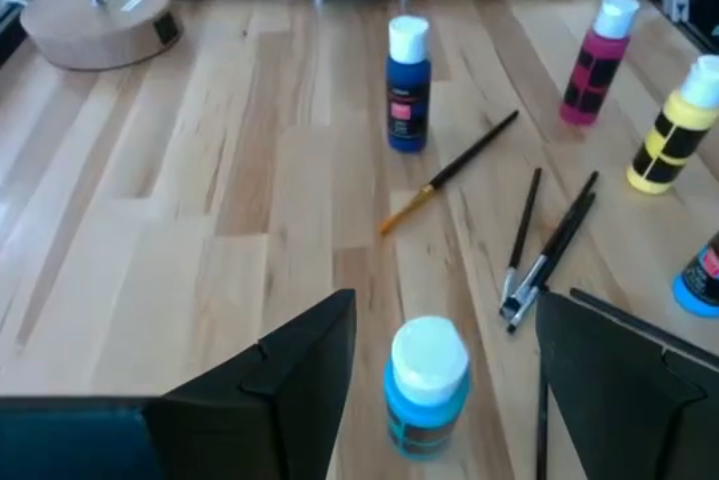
* **the light-blue paint pot @ (426, 384) lateral offset from jaws:** 6 millimeters to the left
* **the light-blue paint pot @ (426, 384) offset from the fingertips along pointing direction:** 23 millimeters
* **vertical aim offset for the light-blue paint pot @ (426, 384), gripper frame:** 38 millimeters down
